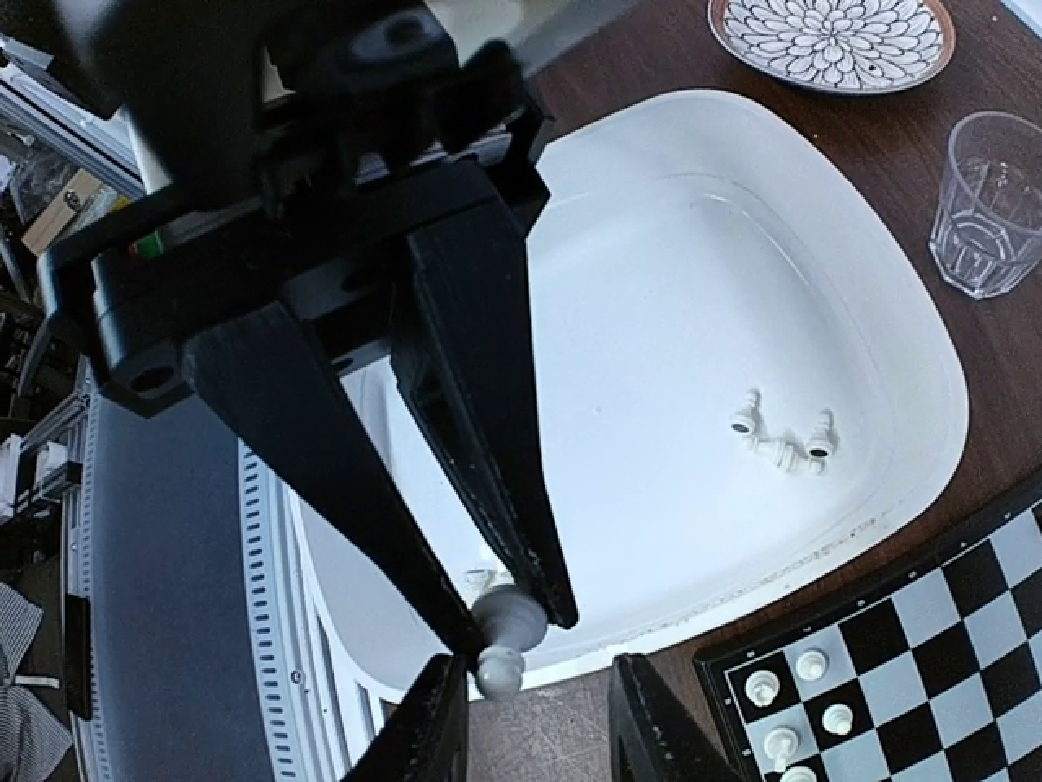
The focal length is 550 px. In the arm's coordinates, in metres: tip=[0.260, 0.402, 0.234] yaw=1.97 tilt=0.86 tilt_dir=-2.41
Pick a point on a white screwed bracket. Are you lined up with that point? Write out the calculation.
White screwed bracket: pixel (512, 618)
Where the gripper would land, going straight down: (656, 632)
Gap right in the image ≈ -0.004 m
Gap up in the image ≈ 0.013 m
Image right, in the arm's axes = (cos(yaw), sin(yaw)) = (cos(1.97), sin(1.97)) = (-0.389, 0.921)
Image up, in the arm's axes = (-sin(yaw), cos(yaw)) = (-0.921, -0.389)
Move = gap right × image right + gap up × image up = -0.004 × (-0.389, 0.921) + 0.013 × (-0.921, -0.389) = (-0.010, -0.009) m
Target = tip + move = (0.260, 0.402) + (-0.010, -0.009) = (0.250, 0.393) m
Length of the move = √((-0.010)² + (-0.009)²) = 0.013 m
Lined up (within 0.02 m)? 0.013 < 0.02, so yes
